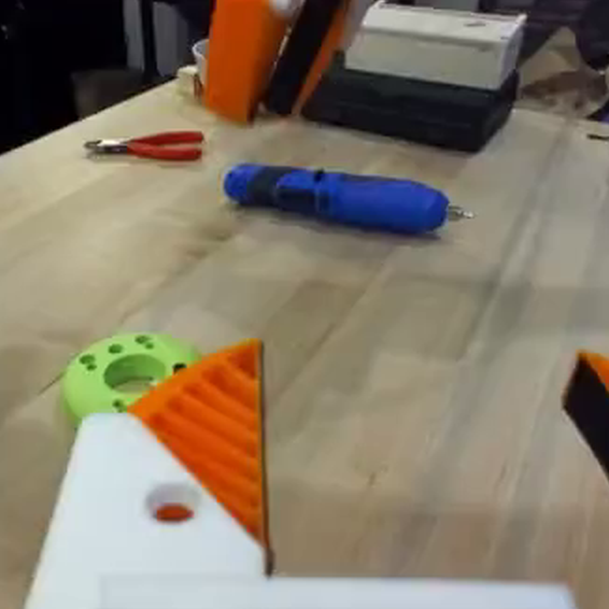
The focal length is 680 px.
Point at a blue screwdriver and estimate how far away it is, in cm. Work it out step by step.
Pixel: (376, 202)
Edges: (224, 186), (471, 214)
Apparent span = sqrt((471 - 224)**2 + (214 - 186)**2) = 249 px
Real span ~ 23.6 cm
Depth = focal length * real span / apparent span = 680 * 23.6 / 249 = 64.4 cm
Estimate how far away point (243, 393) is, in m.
0.170
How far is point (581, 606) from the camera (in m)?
0.319
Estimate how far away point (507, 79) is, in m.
0.802
